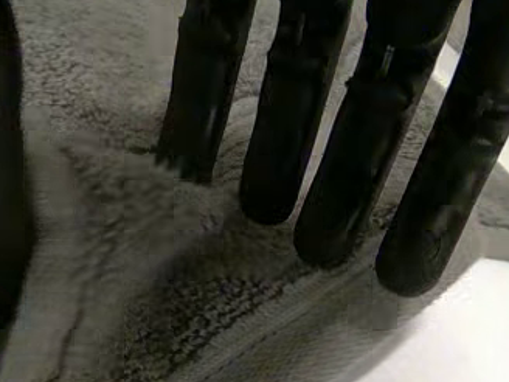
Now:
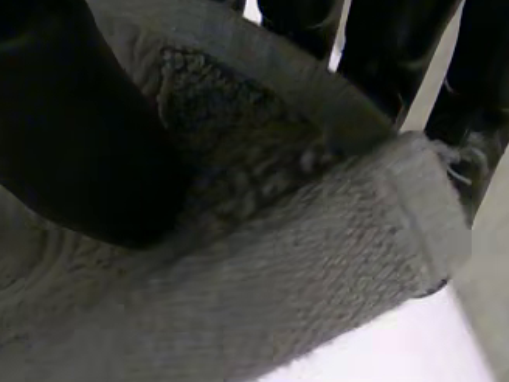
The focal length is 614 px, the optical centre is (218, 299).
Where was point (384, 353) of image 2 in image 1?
out of view
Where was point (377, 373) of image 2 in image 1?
out of view
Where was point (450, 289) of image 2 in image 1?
out of view
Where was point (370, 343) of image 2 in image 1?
out of view
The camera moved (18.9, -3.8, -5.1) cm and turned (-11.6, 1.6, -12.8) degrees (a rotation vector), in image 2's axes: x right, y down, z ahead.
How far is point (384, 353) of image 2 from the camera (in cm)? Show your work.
In image 1: out of view, so can't triangulate
Estimated depth ~ 48.7 cm
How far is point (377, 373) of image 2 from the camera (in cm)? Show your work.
In image 1: out of view, so can't triangulate
Estimated depth ~ 47.1 cm
